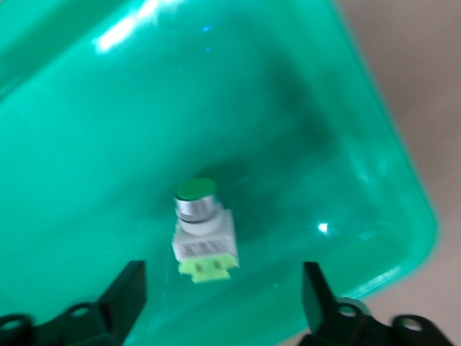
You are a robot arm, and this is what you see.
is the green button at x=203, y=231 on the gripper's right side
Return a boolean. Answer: False
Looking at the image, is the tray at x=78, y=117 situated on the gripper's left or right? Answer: Left.
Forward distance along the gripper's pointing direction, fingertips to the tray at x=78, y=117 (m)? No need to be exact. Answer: 0.02 m.
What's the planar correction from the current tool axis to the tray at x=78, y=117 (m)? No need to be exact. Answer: Left 0.08 m; up 0.08 m.
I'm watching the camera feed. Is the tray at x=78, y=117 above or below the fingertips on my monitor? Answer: Above.
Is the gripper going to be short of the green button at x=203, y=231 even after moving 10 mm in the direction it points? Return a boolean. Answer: True
